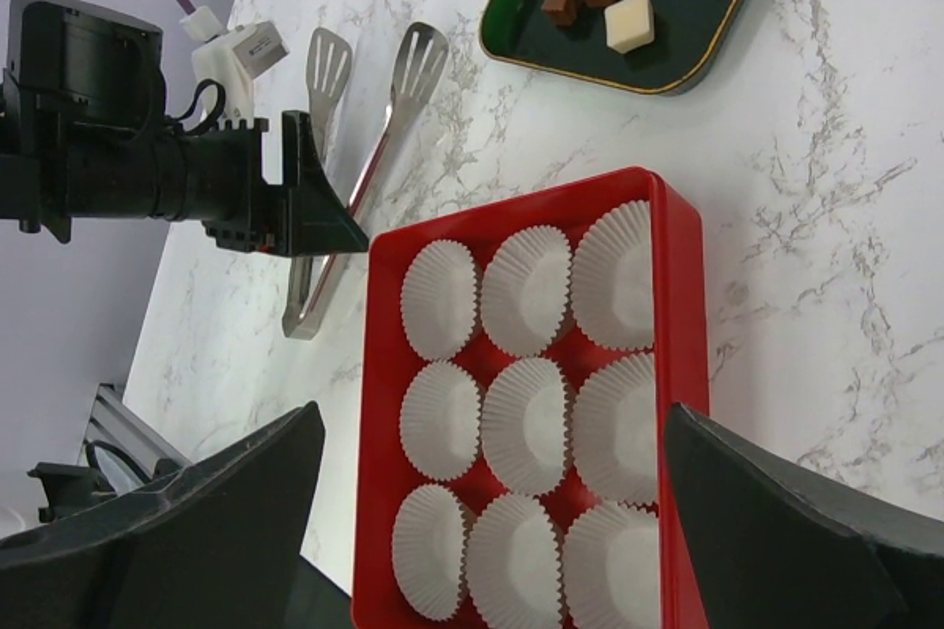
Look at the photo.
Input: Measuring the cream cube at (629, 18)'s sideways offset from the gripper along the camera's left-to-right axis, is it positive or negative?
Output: Positive.
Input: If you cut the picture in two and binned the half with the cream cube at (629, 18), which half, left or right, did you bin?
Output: Right.
